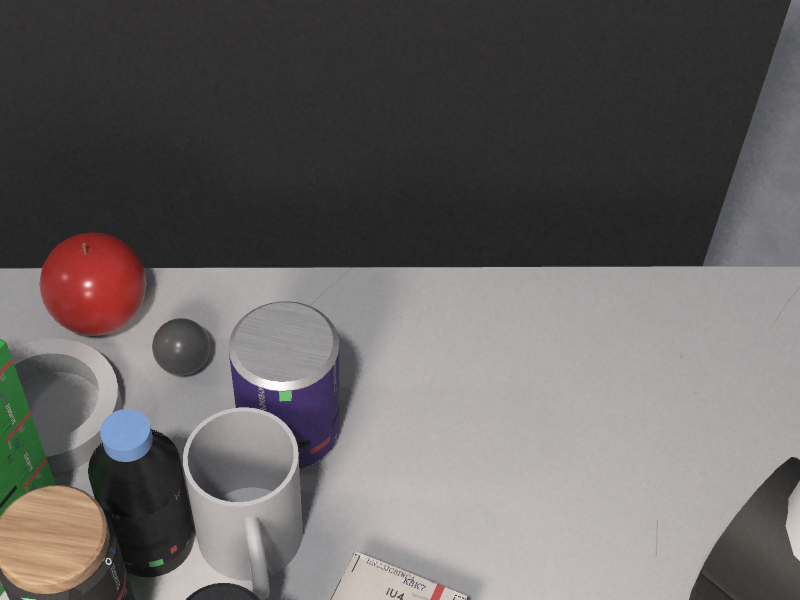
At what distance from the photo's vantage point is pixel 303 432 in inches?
35.77

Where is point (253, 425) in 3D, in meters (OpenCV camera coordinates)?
(-0.097, 0.083, 0.870)

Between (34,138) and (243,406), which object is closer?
(243,406)

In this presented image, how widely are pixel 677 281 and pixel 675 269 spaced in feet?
0.04

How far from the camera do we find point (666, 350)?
1025 millimetres

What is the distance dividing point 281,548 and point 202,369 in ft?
0.59

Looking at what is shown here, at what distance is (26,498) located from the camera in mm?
761

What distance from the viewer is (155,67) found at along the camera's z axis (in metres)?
1.23

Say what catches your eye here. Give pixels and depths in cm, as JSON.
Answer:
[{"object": "can", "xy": [290, 372], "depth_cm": 86.8}, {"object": "ball", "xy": [181, 346], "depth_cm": 96.5}]

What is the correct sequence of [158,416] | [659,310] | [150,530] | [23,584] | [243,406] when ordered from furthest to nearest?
[659,310] > [158,416] > [243,406] > [150,530] > [23,584]

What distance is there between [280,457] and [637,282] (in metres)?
0.35

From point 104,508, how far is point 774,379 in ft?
1.68

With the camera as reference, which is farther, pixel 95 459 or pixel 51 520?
pixel 95 459

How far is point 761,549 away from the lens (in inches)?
30.80

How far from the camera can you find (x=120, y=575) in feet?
2.57

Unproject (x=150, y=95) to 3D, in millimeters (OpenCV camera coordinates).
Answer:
(-237, -194, 1255)

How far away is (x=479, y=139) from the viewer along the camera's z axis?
1315mm

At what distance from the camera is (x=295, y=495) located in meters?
0.85
